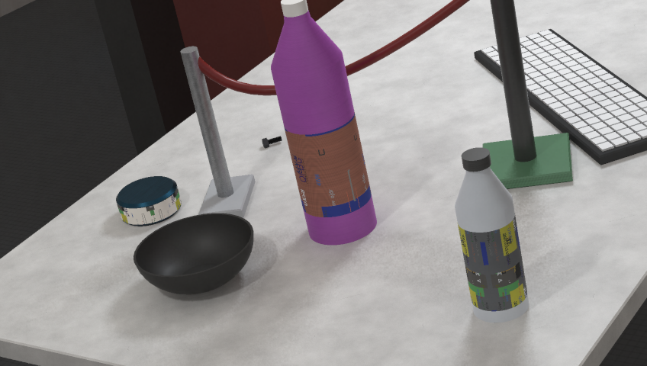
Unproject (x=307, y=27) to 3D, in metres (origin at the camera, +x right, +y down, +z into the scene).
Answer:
(-0.018, -0.182, 1.733)

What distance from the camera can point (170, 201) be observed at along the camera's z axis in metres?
1.982

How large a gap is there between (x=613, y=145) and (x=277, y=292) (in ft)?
1.584

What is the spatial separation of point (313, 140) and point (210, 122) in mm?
213

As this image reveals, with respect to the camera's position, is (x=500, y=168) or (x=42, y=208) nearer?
(x=500, y=168)

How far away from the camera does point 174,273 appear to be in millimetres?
1841

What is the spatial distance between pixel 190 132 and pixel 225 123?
0.179 ft

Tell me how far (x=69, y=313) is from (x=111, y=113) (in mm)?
2617

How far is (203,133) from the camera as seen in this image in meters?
1.939

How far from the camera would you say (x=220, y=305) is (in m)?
1.760

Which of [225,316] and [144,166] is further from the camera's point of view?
[144,166]

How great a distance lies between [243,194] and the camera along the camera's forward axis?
197.7 centimetres

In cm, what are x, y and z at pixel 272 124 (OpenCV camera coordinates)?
(-7.6, -8.7, 219.7)

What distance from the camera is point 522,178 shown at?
186.5 centimetres

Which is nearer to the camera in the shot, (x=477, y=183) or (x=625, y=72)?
(x=477, y=183)

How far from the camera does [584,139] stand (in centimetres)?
192.4

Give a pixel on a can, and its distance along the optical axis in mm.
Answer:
(149,200), 1969 mm

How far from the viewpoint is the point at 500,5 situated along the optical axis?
1.804 m
